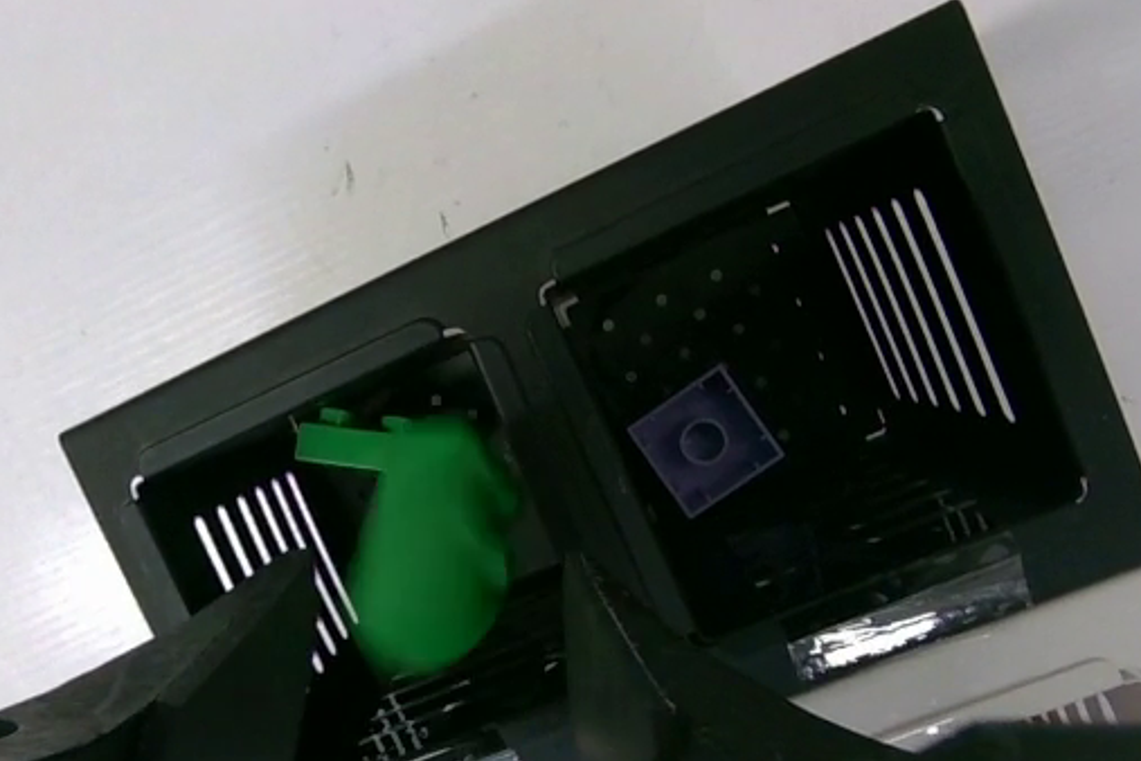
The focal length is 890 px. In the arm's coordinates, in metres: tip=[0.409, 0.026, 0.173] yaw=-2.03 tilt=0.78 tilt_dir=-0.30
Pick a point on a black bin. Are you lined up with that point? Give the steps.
Black bin: at (991, 221)
Where the gripper would land, going straight down: (486, 517)
Offset right in the image ≈ 0.094 m
Offset up in the image ≈ 0.061 m
Image right, in the arm's axes = (cos(yaw), sin(yaw)) = (cos(-2.03), sin(-2.03)) = (-0.443, -0.896)
Image up, in the arm's axes = (-sin(yaw), cos(yaw)) = (0.896, -0.443)
Move = offset right * image right + offset up * image up = 0.094 * (-0.443, -0.896) + 0.061 * (0.896, -0.443) = (0.013, -0.111) m
New position = tip + move = (0.409, 0.026) + (0.013, -0.111) = (0.422, -0.085) m
Length of the move = sqrt(0.013^2 + (-0.111)^2) = 0.112 m
Lined up (within 0.02 m)? 0.112 >= 0.02, so no
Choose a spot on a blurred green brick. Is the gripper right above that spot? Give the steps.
Blurred green brick: at (433, 536)
Where the gripper would land, going straight down: (486, 517)
Offset right in the image ≈ -0.013 m
Offset up in the image ≈ -0.004 m
Image right, in the arm's axes = (cos(yaw), sin(yaw)) = (cos(-2.03), sin(-2.03)) = (-0.443, -0.896)
Image up, in the arm's axes = (-sin(yaw), cos(yaw)) = (0.896, -0.443)
Move = offset right * image right + offset up * image up = -0.013 * (-0.443, -0.896) + (-0.004) * (0.896, -0.443) = (0.002, 0.013) m
New position = tip + move = (0.409, 0.026) + (0.002, 0.013) = (0.411, 0.039) m
Length of the move = sqrt(0.002^2 + 0.013^2) = 0.013 m
Lined up (within 0.02 m)? 0.013 < 0.02, so yes
